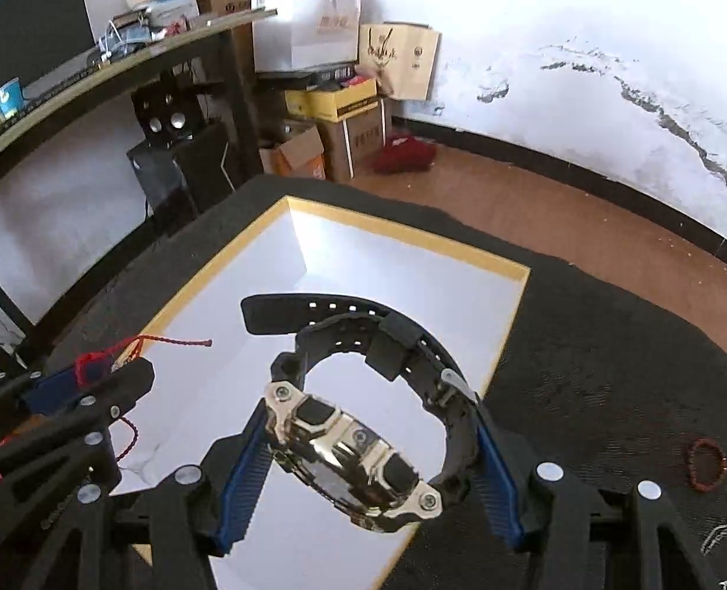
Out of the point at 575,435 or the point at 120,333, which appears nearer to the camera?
the point at 575,435

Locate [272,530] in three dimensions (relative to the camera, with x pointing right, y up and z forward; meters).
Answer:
(-0.075, -0.187, 0.235)

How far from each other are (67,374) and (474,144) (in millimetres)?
1664

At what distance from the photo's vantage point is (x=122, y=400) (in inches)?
4.75

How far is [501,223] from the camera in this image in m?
1.174

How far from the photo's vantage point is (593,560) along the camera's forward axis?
0.184m

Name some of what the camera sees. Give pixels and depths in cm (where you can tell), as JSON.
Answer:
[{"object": "dark patterned table cover", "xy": [631, 353], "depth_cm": 30.8}, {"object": "silver chain", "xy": [726, 527]}, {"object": "red bead bracelet", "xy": [707, 464]}]

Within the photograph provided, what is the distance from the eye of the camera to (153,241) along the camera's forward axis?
4.190 ft

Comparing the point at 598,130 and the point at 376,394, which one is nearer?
the point at 376,394

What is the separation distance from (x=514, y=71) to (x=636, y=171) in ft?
2.078

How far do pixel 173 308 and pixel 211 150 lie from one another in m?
0.888

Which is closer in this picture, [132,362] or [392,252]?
[132,362]

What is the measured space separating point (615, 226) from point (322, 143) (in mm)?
1186

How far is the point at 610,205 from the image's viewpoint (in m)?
1.218

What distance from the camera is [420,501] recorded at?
7.4 cm

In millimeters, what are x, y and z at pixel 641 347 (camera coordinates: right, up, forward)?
(312, -55, 310)

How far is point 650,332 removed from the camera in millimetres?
321

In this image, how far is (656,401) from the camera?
10.49 inches
